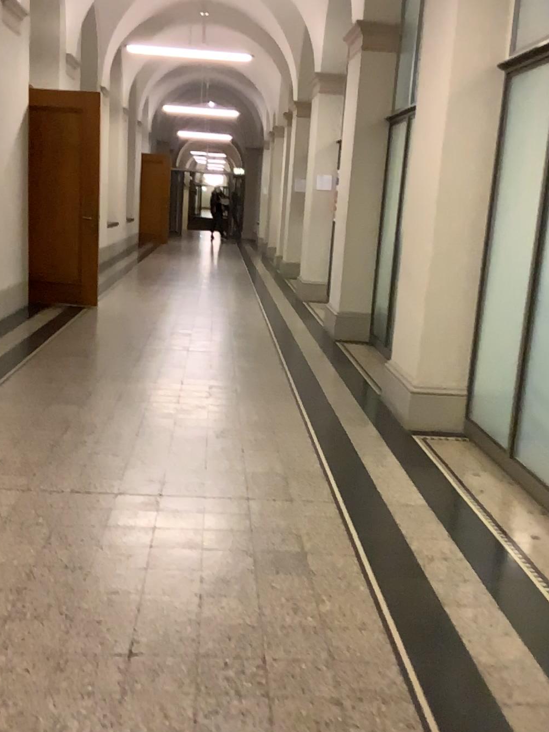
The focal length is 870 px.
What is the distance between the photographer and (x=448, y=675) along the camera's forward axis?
8.46 feet

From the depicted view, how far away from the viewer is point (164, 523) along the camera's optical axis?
3640mm

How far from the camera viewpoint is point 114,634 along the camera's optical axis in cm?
269

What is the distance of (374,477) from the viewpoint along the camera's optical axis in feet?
14.6

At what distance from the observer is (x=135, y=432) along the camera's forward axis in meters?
4.91

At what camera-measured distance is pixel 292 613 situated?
9.56ft

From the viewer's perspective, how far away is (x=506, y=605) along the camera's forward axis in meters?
3.09

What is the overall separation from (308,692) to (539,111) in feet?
10.6

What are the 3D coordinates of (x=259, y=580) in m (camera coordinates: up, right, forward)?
(-0.78, -0.06, 3.15)

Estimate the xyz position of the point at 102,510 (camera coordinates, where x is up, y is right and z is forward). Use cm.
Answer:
(-62, -73, 372)

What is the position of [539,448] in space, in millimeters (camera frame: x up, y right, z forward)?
(-417, 1327, 4392)

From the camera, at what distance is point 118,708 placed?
2300 millimetres

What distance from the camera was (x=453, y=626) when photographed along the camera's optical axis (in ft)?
9.45
